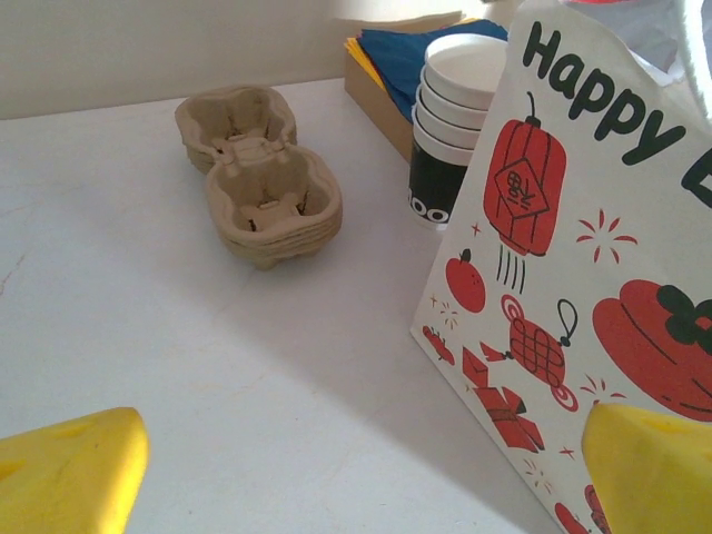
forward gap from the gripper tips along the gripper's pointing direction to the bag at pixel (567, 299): 9.8 cm.
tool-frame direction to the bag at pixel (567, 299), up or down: Down.
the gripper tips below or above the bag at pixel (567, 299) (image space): Below.
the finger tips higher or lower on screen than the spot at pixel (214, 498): Higher.
